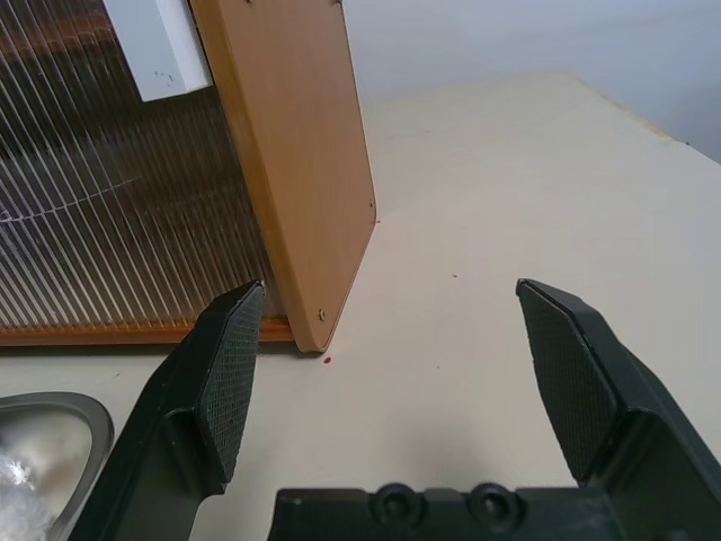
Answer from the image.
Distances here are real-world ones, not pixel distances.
Give an estimate of the distance between the spot at pixel (252, 209) and the spot at pixel (466, 415). Roughly is fine. Tell me briefly.
Somewhere around 120 millimeters.
How far off is the spot at pixel (53, 334) from whoever took this picture? Roughly is fine. Tell me briefly.
Looks like 244 millimeters.
What's the 3D distance the spot at pixel (53, 334) to the spot at pixel (283, 148)? Roughly is fine. Tell me briefly.
Around 177 millimeters.
